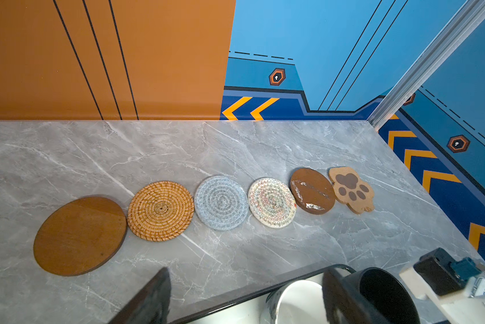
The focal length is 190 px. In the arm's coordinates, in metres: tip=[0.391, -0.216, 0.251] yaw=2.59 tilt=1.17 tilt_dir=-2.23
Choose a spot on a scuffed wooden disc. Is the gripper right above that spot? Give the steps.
Scuffed wooden disc: pixel (310, 187)
Going straight down, the gripper lands at: (204, 319)
Error right in the image ≈ 0.207 m
Error up in the image ≈ 0.227 m
Image right, in the arm's axes = (cos(yaw), sin(yaw)) = (cos(2.59), sin(2.59)) = (-0.852, 0.524)
Image up, in the arm's axes = (-sin(yaw), cos(yaw)) = (-0.524, -0.852)
Move = error right × image right + error up × image up = 0.207 × (-0.852, 0.524) + 0.227 × (-0.524, -0.852) = (-0.295, -0.085) m
Target = tip + move = (0.391, -0.216) + (-0.295, -0.085) = (0.096, -0.301) m
Length of the move = √((-0.295)² + (-0.085)²) = 0.307 m
Lined up (within 0.02 m)? 0.307 ≥ 0.02, so no
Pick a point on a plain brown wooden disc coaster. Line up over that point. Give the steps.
Plain brown wooden disc coaster: pixel (79, 238)
Going straight down, the gripper lands at: (204, 319)
Error right in the image ≈ -0.190 m
Error up in the image ≈ 0.087 m
Image right, in the arm's axes = (cos(yaw), sin(yaw)) = (cos(2.59), sin(2.59)) = (-0.852, 0.524)
Image up, in the arm's axes = (-sin(yaw), cos(yaw)) = (-0.524, -0.852)
Move = error right × image right + error up × image up = -0.190 × (-0.852, 0.524) + 0.087 × (-0.524, -0.852) = (0.116, -0.174) m
Target = tip + move = (0.391, -0.216) + (0.116, -0.174) = (0.507, -0.390) m
Length of the move = √(0.116² + (-0.174)²) = 0.209 m
Already lined up (within 0.02 m)? 0.209 ≥ 0.02, so no
